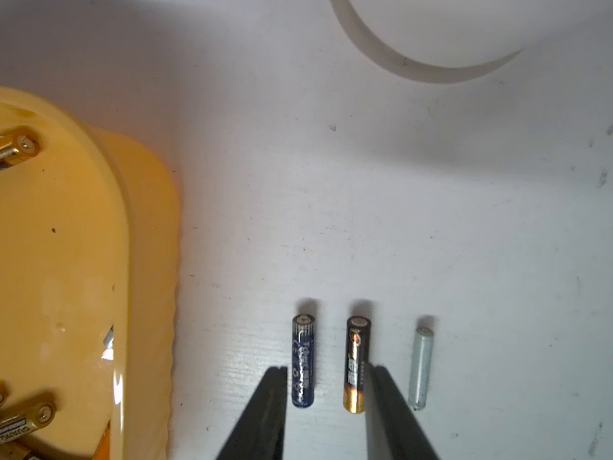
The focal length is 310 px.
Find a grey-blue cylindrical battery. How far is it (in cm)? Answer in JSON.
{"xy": [424, 337], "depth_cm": 17.5}
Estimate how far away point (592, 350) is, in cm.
18.2
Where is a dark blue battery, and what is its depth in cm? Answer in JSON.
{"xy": [304, 322], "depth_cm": 17.7}
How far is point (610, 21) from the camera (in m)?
0.163
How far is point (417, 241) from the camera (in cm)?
17.9
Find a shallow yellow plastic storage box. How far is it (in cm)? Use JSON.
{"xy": [34, 257], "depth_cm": 18.5}
